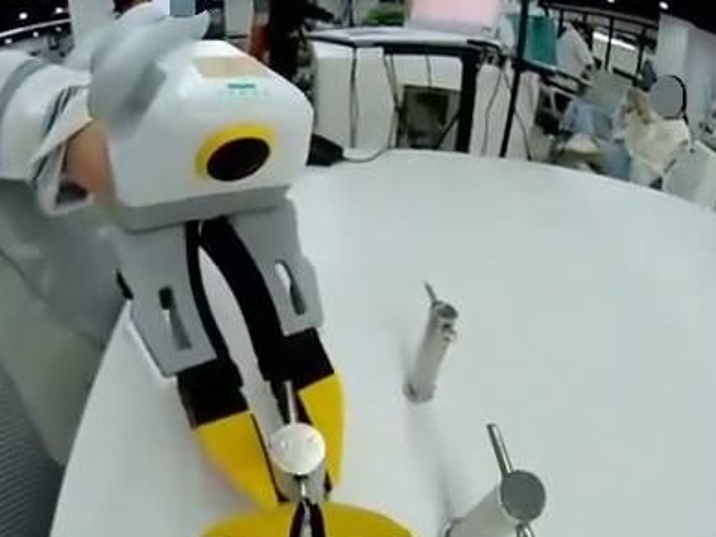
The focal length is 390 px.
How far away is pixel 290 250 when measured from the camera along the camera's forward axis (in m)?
0.17

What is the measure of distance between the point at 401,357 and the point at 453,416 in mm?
51

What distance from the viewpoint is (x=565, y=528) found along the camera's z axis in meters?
0.15

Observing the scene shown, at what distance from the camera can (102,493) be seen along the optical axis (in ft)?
0.47

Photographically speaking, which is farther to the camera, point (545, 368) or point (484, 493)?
point (545, 368)

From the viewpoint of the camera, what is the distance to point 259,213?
0.562 ft

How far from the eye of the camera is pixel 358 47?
50.7cm

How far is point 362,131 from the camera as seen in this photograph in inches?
79.76

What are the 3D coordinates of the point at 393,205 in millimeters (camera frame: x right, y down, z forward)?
(38, -65, 402)

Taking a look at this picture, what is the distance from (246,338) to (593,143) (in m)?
2.11

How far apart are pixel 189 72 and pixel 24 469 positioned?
0.23 metres

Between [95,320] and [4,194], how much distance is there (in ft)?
0.39

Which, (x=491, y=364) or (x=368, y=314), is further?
(x=368, y=314)

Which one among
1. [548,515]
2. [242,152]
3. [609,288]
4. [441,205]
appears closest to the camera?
[242,152]

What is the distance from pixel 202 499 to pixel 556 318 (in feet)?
0.91

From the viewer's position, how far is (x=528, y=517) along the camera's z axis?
0.330 ft

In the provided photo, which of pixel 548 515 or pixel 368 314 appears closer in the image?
pixel 548 515

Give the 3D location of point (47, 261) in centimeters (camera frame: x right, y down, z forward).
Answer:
(-21.4, -1.5, 21.2)

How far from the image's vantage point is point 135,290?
12.9 centimetres

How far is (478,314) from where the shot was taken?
27.7 centimetres

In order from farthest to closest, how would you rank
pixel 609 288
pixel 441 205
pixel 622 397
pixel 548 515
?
pixel 441 205, pixel 609 288, pixel 622 397, pixel 548 515

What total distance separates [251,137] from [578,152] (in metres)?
2.08

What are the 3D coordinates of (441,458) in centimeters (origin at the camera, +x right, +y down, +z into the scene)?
(4.7, 9.6, 18.4)
